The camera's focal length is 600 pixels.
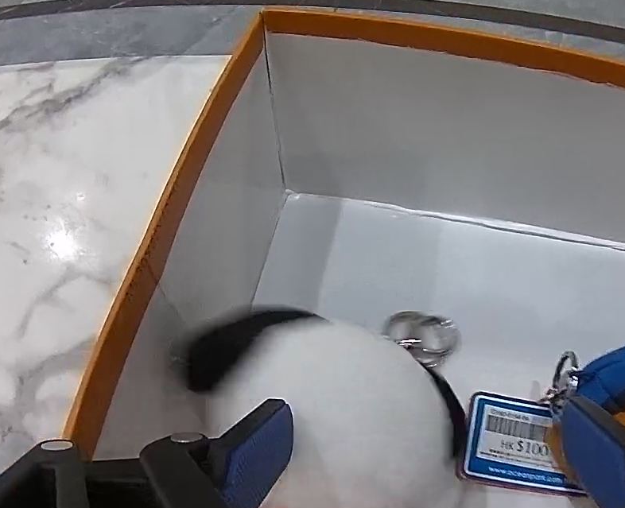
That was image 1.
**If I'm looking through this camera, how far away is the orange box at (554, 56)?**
7.8 inches

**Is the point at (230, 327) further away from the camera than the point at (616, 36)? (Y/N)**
N

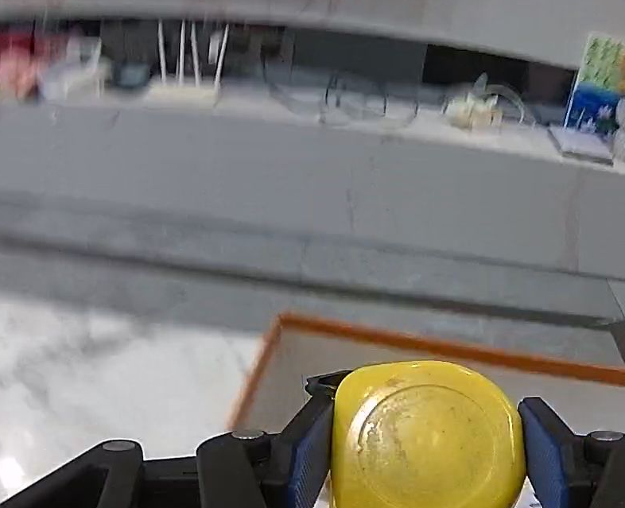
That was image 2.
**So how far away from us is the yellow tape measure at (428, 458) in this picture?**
5.0 inches

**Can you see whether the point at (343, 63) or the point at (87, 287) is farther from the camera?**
the point at (343, 63)

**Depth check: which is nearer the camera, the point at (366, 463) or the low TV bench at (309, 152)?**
the point at (366, 463)

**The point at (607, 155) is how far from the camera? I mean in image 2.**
53.8 inches

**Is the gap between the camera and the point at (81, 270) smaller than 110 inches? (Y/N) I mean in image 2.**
Y

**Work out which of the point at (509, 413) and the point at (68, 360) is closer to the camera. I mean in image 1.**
the point at (509, 413)

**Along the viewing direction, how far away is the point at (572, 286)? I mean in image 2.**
54.7 inches

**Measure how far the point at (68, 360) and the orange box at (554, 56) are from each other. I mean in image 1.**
10.0 inches

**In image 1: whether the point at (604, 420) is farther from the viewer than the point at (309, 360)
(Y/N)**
N

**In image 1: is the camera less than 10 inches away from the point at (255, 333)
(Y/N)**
Y

